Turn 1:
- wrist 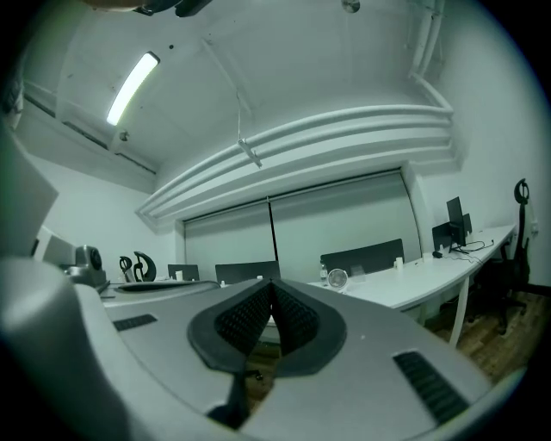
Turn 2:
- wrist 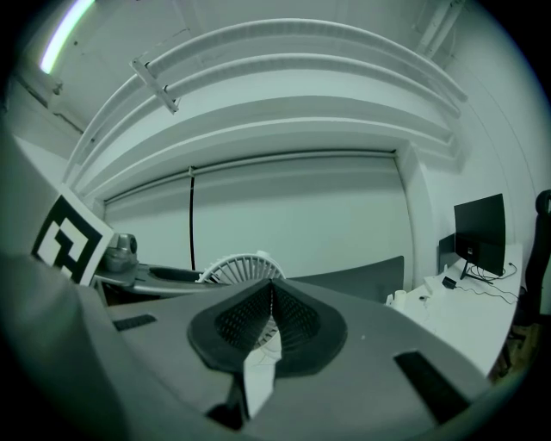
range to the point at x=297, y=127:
0.70 m
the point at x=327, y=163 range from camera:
0.87 m
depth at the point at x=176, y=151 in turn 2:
0.75 m
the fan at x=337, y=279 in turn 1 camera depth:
0.81 m
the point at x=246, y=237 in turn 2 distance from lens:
0.83 m
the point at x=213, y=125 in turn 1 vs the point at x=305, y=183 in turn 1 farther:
the point at x=213, y=125 in turn 1
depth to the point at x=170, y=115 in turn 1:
1.51 m
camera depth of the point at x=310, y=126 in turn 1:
0.89 m
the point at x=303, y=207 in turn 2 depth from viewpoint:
0.84 m
